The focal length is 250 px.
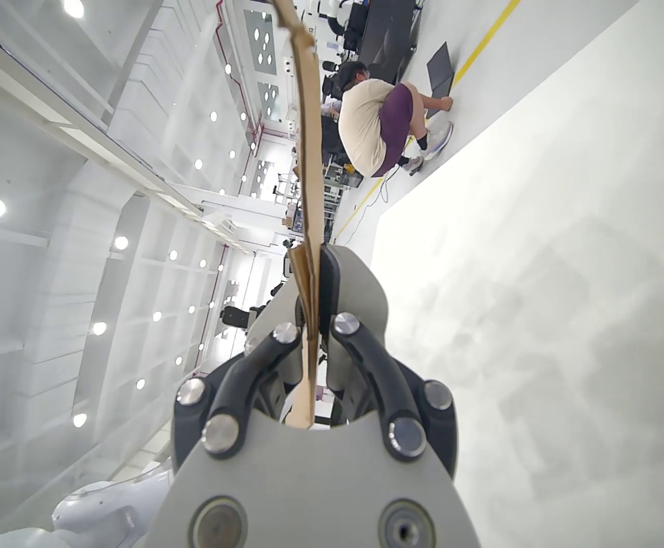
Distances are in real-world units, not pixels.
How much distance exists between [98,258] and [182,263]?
2.186 metres

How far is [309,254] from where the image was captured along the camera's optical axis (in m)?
0.094

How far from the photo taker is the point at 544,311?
0.190 m

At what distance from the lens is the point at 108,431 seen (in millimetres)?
4370

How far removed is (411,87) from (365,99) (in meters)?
0.312

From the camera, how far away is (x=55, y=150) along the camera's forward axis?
2.786 m

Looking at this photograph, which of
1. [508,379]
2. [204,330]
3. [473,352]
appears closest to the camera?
[508,379]

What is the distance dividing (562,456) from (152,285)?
6150mm

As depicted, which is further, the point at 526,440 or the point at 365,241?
the point at 365,241

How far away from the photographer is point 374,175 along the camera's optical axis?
1.767m

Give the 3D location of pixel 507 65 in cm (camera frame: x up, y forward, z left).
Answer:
(101.7, 116.3, -96.1)

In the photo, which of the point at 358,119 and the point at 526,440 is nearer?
the point at 526,440

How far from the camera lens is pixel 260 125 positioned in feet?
20.828

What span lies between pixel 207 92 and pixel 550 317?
6220mm

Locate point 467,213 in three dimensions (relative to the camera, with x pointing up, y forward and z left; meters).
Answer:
(0.065, 0.320, -0.193)

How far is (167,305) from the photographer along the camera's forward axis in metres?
5.661

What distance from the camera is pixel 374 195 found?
10.821 ft

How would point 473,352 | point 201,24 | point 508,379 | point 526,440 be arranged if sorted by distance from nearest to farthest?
point 526,440, point 508,379, point 473,352, point 201,24

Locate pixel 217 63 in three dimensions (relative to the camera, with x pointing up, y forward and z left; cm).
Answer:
(399.3, 477.6, 209.3)

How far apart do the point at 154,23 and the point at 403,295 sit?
5.247m

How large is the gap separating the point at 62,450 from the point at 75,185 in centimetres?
416.6

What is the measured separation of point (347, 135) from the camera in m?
1.691

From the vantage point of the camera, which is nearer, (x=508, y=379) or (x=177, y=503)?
(x=177, y=503)
